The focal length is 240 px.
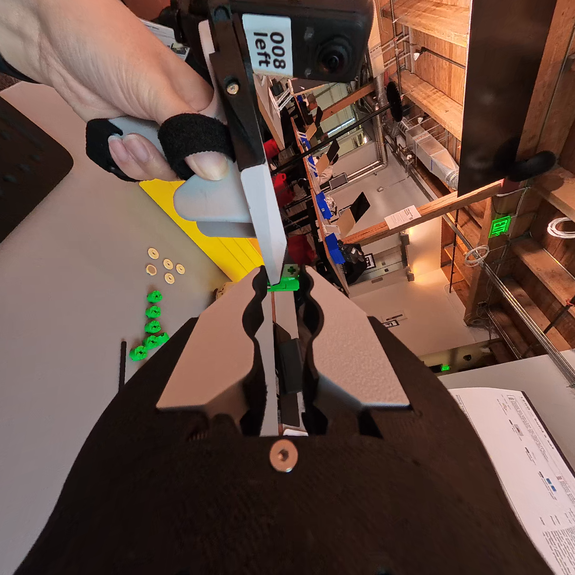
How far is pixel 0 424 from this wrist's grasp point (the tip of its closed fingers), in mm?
243

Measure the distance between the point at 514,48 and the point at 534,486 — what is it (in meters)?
3.240

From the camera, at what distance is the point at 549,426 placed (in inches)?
122.69

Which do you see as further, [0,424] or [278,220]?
[0,424]

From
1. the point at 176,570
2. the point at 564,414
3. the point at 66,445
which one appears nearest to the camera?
the point at 176,570

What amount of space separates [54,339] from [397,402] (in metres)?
0.296

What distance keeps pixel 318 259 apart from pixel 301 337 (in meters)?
1.401

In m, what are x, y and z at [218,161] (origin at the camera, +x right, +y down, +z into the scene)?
(-0.038, -0.069, 0.132)

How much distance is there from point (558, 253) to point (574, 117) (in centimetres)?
178.6

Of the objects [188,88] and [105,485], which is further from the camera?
[188,88]

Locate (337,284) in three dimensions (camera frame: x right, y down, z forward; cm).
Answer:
(59.4, -3.0, 283.8)

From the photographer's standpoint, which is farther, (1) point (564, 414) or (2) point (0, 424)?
(1) point (564, 414)

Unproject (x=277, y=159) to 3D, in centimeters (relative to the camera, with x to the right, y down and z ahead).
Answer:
(-21.1, -261.6, 492.9)

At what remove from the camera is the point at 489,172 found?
2.941 m

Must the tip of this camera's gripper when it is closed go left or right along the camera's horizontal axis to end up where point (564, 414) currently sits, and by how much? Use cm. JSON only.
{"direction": "right", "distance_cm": 358.2}

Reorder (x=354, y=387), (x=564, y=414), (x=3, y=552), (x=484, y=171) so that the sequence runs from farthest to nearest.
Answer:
1. (x=564, y=414)
2. (x=484, y=171)
3. (x=3, y=552)
4. (x=354, y=387)

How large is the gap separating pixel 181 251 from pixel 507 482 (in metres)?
0.671

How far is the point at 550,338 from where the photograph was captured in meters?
4.040

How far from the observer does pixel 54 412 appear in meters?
0.209

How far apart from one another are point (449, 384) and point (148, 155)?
4.873m

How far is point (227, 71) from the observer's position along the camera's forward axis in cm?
11.6

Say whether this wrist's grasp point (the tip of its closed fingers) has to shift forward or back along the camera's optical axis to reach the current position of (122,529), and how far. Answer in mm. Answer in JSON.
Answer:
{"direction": "back", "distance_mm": 112}

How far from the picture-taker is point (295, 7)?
140mm

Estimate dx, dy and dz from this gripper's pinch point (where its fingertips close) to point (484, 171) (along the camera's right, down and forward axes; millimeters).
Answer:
(2379, -1388, 2760)

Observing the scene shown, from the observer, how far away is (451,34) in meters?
3.264

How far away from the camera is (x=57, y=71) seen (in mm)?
135

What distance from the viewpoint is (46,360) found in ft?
0.708
